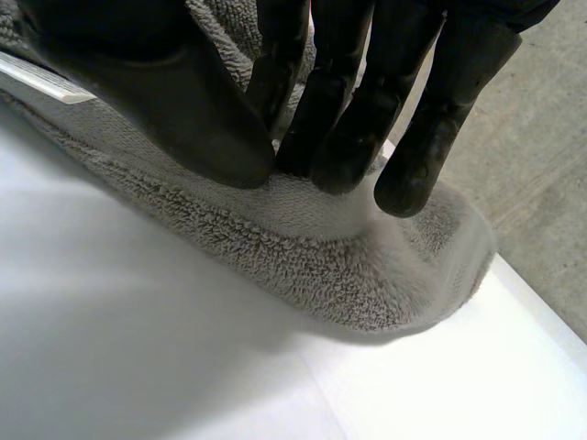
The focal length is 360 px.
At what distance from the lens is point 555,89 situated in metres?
0.547

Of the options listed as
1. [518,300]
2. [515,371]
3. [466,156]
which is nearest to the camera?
[515,371]

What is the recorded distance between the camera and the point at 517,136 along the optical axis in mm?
576

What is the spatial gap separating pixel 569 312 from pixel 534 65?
1.251 ft

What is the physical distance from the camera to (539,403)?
11.48 inches

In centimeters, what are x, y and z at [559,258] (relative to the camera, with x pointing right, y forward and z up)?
(39.6, 52.6, -6.2)

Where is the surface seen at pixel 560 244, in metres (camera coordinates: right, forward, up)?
(0.399, 0.527, -0.040)

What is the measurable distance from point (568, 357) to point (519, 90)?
406 mm

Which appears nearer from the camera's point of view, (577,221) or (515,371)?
(515,371)

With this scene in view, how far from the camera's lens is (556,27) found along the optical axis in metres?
0.551

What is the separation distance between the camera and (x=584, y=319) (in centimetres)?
50.2

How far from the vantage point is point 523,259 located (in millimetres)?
557

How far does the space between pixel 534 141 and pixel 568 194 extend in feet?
0.314

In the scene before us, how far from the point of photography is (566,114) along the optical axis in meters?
0.536

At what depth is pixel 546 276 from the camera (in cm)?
53.5

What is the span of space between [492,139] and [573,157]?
11.6cm
